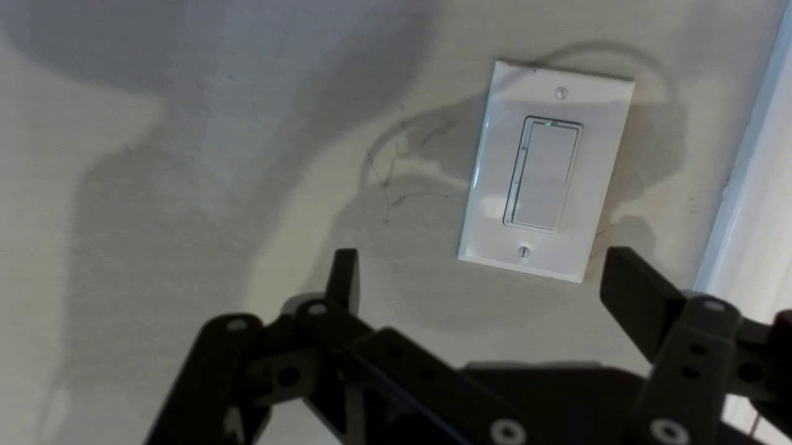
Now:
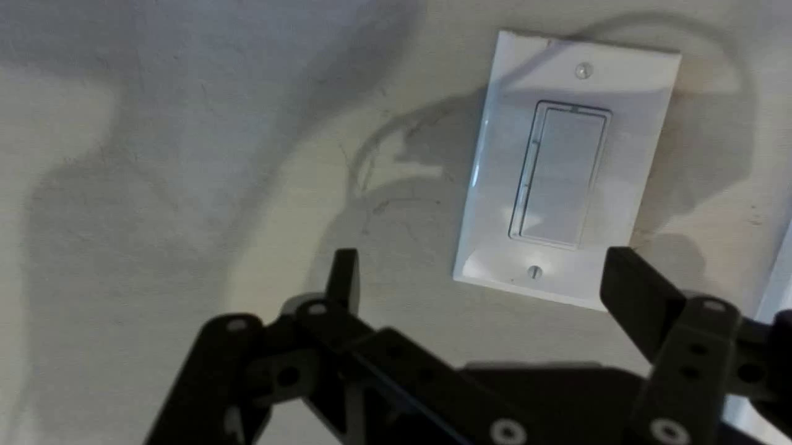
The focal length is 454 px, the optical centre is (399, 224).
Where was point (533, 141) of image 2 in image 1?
[522, 148]
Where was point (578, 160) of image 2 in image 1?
[557, 162]
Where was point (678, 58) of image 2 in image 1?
[633, 85]
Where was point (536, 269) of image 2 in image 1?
[524, 249]
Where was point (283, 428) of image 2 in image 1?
hidden
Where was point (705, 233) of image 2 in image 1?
[655, 220]
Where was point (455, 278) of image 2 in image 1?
[459, 258]
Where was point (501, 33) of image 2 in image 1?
[497, 63]
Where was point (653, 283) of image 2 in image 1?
on the gripper
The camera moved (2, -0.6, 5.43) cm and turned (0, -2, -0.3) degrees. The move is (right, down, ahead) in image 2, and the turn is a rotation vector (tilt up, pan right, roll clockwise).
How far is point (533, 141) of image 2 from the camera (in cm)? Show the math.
Same point in image 1: (522, 148)
Lens distortion: small
Without the rotation = (522, 148) rotated by (0, 2, 0.3) degrees = (540, 148)
Shift in x = 540 - 533 = 7 px, too small to triangulate
Depth ~ 21.2 cm
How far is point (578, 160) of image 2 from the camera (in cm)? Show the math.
Same point in image 1: (557, 162)
Lens distortion: small
Without the rotation = (557, 162) rotated by (0, 2, 0.3) degrees = (575, 162)
Shift in x = 575 - 578 = -3 px, too small to triangulate
Depth ~ 21.0 cm
